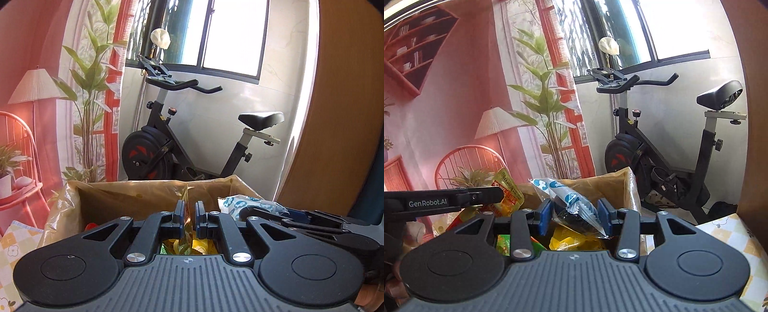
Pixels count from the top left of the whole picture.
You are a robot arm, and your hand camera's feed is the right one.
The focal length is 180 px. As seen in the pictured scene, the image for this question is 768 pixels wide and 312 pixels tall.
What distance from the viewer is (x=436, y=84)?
2.033 ft

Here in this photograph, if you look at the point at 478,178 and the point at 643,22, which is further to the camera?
the point at 643,22

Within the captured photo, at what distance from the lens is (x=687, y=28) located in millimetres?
754

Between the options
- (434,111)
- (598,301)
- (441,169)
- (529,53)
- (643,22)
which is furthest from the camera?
(643,22)

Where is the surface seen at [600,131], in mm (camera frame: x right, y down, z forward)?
(215, -218, 1494)

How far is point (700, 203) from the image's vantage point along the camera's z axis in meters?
0.78

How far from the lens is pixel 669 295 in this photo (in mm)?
34

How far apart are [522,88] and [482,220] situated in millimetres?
881

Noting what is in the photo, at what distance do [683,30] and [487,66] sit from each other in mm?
1218

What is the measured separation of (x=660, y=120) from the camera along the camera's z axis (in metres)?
1.16

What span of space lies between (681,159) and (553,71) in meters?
1.01

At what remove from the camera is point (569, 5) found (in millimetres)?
1328

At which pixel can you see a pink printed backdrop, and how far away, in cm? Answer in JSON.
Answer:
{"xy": [456, 96], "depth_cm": 68.5}

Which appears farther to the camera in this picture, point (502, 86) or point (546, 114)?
point (546, 114)

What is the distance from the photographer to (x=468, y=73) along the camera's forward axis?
27.25 inches

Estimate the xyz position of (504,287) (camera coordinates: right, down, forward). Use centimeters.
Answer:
(-2.0, 3.7, 3.8)

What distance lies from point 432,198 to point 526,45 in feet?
3.06

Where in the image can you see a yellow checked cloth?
[732,237]

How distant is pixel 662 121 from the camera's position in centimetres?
114.5
